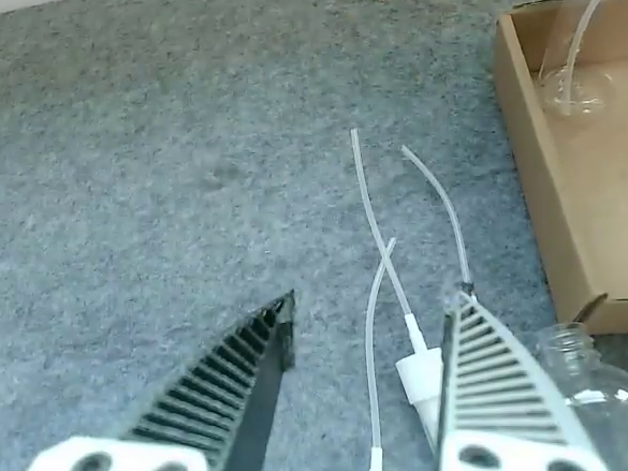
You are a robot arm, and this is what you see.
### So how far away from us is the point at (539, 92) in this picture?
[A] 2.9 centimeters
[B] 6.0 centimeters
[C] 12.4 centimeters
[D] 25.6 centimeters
D

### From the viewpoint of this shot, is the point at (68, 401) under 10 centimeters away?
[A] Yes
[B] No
B

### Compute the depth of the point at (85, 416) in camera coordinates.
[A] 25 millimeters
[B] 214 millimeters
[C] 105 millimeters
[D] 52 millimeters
B

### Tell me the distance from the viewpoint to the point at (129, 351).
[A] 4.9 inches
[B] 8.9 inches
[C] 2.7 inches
B

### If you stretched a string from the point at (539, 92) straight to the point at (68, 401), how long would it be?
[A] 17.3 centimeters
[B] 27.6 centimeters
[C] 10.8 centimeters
B

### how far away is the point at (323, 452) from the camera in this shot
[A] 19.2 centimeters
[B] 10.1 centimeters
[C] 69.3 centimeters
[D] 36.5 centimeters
A

